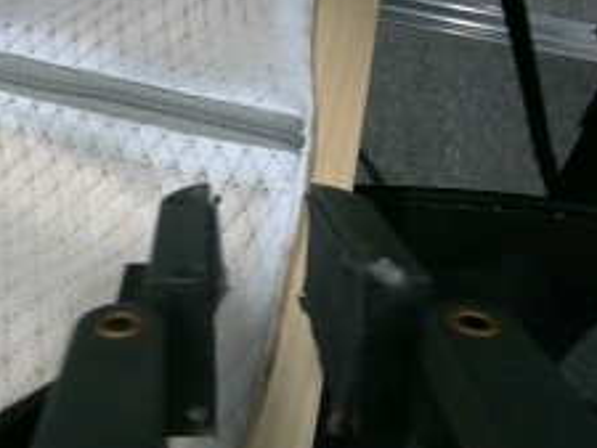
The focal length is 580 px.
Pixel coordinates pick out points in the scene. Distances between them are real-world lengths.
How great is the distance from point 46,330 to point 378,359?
70 mm

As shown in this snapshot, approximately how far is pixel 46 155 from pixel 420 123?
33.94 inches

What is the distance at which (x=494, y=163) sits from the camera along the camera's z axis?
0.93 m

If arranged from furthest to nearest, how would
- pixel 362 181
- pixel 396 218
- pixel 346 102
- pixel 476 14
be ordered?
1. pixel 476 14
2. pixel 362 181
3. pixel 396 218
4. pixel 346 102

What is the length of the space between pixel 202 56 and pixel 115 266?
2.63 inches

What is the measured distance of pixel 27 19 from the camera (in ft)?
0.50

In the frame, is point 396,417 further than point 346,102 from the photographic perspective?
No

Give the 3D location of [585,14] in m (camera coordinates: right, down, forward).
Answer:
(0.527, -0.393, 1.132)

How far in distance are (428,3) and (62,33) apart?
3.290 ft

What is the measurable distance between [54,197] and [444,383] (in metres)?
0.10

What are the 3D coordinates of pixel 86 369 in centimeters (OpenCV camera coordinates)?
(-2.2, 1.5, 5.8)

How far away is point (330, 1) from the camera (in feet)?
0.60

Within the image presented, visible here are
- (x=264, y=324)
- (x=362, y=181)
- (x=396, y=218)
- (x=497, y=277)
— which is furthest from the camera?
(x=362, y=181)

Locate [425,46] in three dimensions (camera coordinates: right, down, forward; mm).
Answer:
(218, -312, 1030)

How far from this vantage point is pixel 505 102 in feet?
3.27

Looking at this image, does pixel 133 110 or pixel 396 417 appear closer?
pixel 396 417

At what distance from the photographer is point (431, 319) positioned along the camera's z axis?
0.241ft

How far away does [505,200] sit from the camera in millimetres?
299

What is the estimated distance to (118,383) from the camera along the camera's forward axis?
57 mm

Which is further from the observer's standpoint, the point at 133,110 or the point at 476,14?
the point at 476,14

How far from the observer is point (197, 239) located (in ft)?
0.27

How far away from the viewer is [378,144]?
2.992 ft

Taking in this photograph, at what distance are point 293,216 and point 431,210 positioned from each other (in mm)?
165
